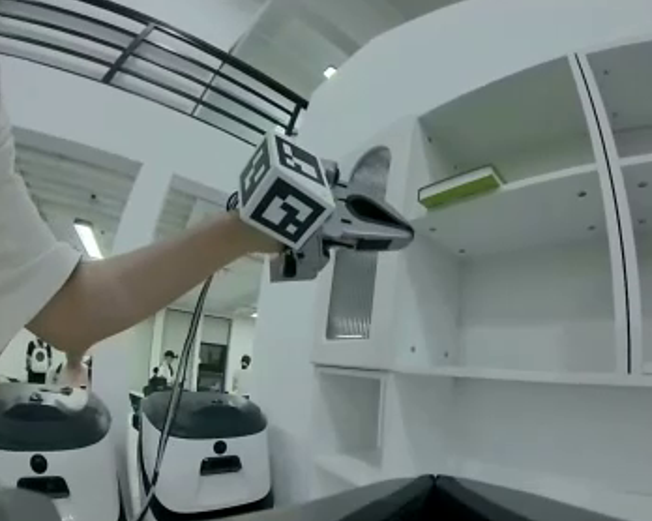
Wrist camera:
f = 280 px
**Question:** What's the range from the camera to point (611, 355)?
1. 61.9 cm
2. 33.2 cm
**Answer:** 2. 33.2 cm

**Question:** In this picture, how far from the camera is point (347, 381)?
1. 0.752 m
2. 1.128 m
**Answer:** 1. 0.752 m

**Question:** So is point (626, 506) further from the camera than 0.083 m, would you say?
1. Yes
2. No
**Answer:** 1. Yes

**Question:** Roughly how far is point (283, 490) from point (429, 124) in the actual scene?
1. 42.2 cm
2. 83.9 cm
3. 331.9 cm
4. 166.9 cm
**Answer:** 4. 166.9 cm

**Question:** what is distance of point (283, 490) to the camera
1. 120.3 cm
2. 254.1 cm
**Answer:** 1. 120.3 cm

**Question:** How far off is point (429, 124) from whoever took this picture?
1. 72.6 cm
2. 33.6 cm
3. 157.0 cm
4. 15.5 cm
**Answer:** 1. 72.6 cm

